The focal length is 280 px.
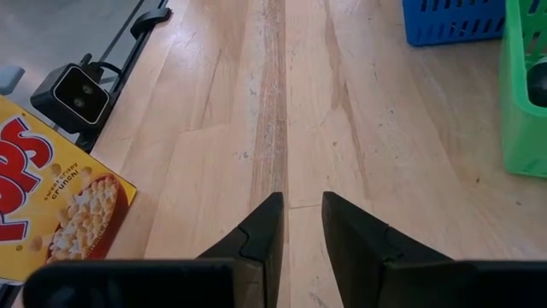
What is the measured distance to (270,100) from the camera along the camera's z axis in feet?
0.740

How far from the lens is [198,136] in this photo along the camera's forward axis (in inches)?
8.82

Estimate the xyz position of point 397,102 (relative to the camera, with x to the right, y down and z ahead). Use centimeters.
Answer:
(8.4, -3.8, 19.0)

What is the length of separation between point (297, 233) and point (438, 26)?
0.583ft

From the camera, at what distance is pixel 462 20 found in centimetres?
18.9

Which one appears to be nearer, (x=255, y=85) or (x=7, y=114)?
(x=7, y=114)

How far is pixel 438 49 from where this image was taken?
20.8 centimetres

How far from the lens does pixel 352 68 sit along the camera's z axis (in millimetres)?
221

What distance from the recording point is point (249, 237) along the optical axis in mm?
68

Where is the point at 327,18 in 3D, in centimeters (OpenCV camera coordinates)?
(5.3, -13.8, 27.4)

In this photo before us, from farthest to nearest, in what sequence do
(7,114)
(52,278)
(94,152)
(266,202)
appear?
(94,152)
(7,114)
(266,202)
(52,278)

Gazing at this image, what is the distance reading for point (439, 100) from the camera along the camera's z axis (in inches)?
7.12

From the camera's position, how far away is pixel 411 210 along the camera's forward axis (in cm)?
14.5

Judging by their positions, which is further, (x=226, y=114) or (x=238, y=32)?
(x=238, y=32)

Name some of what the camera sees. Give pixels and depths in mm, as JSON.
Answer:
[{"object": "large cereal box", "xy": [51, 205], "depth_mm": 148}]

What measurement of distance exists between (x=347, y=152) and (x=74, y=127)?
0.243 metres

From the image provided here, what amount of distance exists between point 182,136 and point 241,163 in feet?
0.220
